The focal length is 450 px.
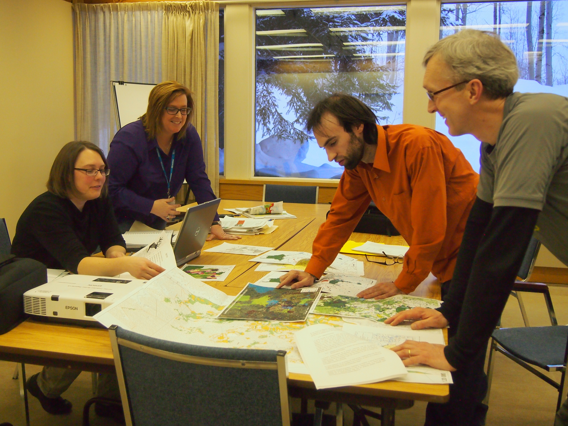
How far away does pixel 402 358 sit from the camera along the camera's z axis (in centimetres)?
96

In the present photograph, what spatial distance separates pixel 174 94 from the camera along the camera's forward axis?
2.30 m

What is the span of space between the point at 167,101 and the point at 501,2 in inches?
152

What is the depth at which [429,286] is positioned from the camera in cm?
162

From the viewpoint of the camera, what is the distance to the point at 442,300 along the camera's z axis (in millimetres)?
1443

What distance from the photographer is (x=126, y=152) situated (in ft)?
7.65

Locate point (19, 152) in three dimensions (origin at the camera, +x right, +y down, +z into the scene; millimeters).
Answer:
(-2571, -589, 4332)

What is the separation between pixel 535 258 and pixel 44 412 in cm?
248

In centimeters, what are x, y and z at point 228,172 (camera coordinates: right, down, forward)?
(-63, -46, 508)

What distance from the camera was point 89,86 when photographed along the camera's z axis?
5.02 meters

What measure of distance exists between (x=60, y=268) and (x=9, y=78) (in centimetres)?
328

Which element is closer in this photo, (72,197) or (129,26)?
(72,197)

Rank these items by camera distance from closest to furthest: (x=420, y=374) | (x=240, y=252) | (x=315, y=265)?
(x=420, y=374), (x=315, y=265), (x=240, y=252)

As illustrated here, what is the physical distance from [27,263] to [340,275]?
1.04 metres

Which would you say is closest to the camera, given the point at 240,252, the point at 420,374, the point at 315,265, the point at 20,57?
the point at 420,374

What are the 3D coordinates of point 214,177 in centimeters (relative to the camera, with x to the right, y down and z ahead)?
(-76, -39, 487)

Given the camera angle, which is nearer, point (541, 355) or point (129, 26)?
point (541, 355)

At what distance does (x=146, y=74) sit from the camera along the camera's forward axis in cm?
493

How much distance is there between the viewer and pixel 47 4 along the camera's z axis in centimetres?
463

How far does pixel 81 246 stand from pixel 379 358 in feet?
3.76

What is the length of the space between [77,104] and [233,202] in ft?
8.33

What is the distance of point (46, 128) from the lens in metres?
4.68
